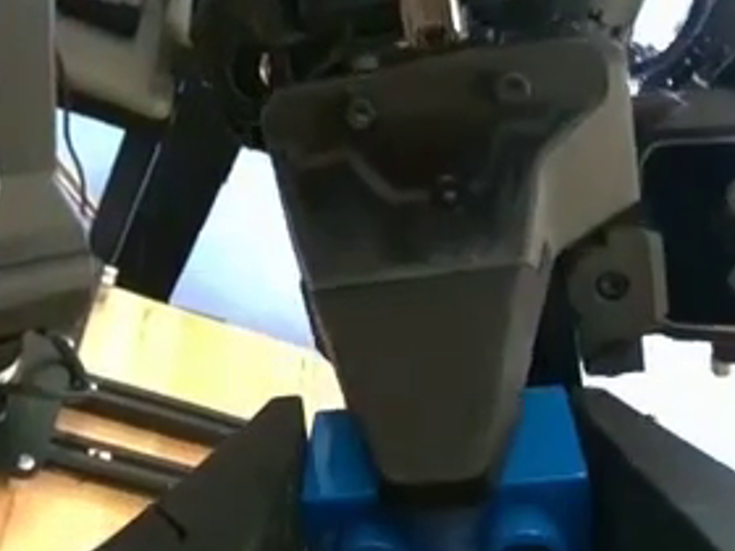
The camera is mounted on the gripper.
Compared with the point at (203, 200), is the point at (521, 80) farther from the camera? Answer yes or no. No
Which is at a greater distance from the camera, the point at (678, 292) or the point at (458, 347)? The point at (678, 292)
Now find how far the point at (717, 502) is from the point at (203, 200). 83.6 centimeters
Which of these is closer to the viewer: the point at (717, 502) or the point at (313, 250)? The point at (717, 502)
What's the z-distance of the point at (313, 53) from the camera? 16.2 centimeters
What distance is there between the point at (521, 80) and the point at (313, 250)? 4.7 centimeters
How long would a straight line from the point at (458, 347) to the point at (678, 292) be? 9.3 centimeters
